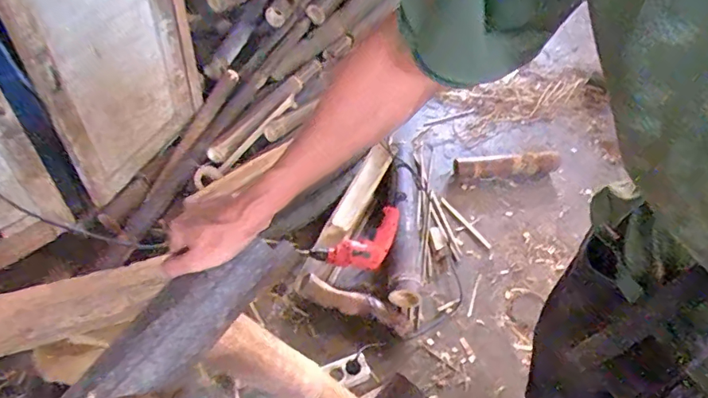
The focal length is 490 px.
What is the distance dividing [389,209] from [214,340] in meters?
0.846

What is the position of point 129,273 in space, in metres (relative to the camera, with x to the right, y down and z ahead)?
(-0.473, 0.157, 1.039)

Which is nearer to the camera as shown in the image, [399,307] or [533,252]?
[399,307]

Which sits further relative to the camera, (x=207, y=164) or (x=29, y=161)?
(x=207, y=164)

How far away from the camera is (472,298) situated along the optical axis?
51.30 inches

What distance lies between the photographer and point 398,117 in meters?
0.430

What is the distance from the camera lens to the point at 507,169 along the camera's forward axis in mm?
1593

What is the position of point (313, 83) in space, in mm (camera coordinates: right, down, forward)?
(-145, -410, 1747)

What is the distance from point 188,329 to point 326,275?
0.792 m

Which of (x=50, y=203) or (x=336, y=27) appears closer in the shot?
(x=50, y=203)

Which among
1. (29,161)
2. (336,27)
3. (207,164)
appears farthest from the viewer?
(336,27)

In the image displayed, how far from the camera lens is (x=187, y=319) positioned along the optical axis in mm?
495

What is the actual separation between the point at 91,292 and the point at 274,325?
410 millimetres

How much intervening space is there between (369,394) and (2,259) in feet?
2.925

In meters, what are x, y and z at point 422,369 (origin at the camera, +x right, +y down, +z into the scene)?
(0.163, 0.405, 1.170)

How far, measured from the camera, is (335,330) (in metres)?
1.195

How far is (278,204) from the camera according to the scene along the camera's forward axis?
479 millimetres

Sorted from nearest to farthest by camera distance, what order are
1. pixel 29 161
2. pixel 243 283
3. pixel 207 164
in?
pixel 243 283
pixel 29 161
pixel 207 164

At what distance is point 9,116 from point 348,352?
0.902 m

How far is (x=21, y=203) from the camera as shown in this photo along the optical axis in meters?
1.129

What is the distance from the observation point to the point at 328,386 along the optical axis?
683 mm

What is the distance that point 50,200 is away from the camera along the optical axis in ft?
3.899

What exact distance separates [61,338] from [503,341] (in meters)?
0.988
